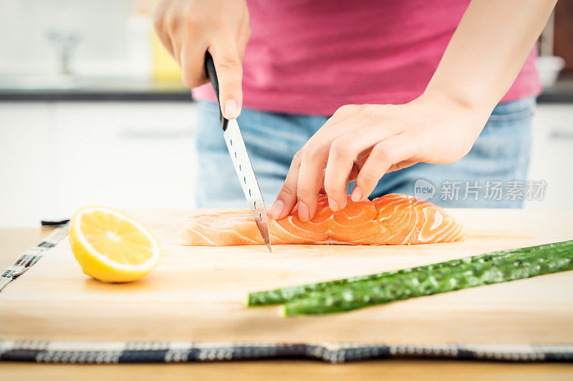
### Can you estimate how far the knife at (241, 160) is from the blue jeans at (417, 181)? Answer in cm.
My estimate is 20.0cm.

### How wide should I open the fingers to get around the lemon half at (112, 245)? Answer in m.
About 0.071m, judging by the image.

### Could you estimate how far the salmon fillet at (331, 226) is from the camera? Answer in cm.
I'd estimate 73.1cm.

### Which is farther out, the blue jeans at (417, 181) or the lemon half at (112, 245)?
I'd go with the blue jeans.

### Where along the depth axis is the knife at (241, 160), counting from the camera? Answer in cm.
It's roughly 72.3cm from the lens.

